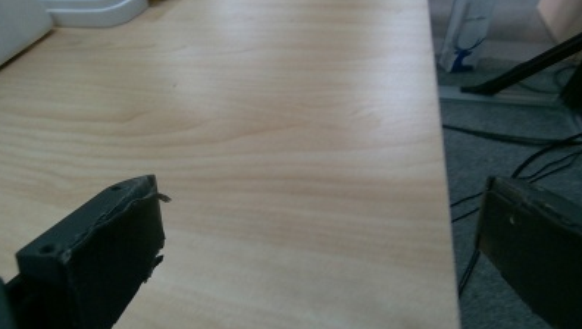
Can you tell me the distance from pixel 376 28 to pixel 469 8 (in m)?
1.165

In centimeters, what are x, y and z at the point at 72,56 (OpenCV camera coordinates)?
(-20.7, -10.3, 30.3)

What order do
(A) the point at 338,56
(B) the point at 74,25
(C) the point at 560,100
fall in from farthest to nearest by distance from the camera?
(C) the point at 560,100
(B) the point at 74,25
(A) the point at 338,56

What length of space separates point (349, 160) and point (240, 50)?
162 millimetres

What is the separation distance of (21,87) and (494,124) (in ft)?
4.171

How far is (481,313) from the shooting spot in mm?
687

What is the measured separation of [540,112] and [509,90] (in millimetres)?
139

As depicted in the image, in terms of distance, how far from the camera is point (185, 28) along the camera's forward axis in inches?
12.85

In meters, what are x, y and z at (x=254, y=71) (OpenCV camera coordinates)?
(-0.029, -0.075, 0.256)

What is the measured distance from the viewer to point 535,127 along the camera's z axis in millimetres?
1092

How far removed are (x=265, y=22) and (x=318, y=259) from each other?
0.850 feet

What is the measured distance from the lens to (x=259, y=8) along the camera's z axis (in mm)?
348

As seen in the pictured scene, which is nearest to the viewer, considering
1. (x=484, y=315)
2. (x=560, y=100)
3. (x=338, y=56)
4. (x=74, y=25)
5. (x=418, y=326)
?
(x=418, y=326)

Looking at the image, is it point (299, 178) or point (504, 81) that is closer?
point (299, 178)

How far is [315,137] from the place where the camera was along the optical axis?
0.645 feet

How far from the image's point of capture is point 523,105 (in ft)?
3.850

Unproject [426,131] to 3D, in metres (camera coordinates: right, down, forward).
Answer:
(0.082, -0.020, 0.192)

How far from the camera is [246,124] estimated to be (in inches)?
8.32

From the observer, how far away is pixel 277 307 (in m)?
0.128

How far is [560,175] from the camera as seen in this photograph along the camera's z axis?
94.7 centimetres

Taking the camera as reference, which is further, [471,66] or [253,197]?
[471,66]

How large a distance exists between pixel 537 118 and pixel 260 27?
121.0 cm
